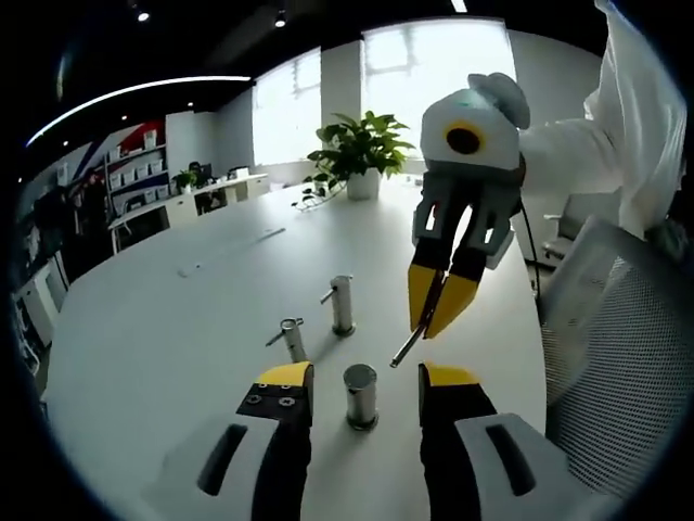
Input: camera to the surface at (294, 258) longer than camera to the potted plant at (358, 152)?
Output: nope
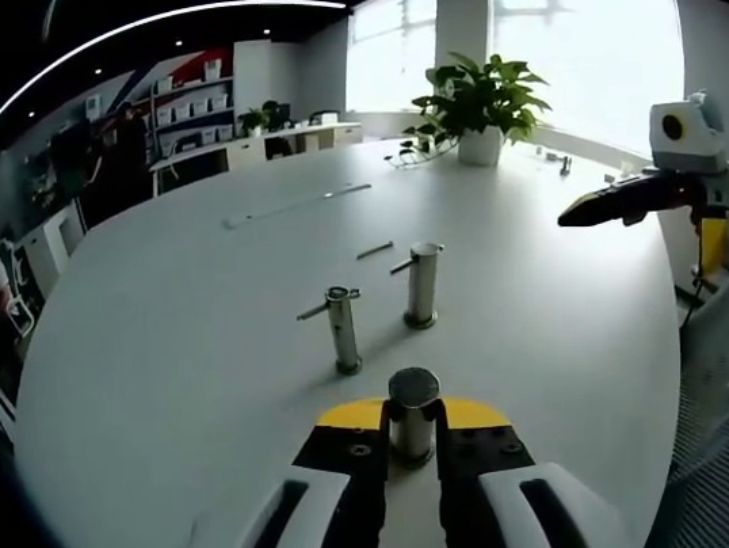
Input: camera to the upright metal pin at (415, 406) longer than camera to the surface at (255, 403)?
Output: nope
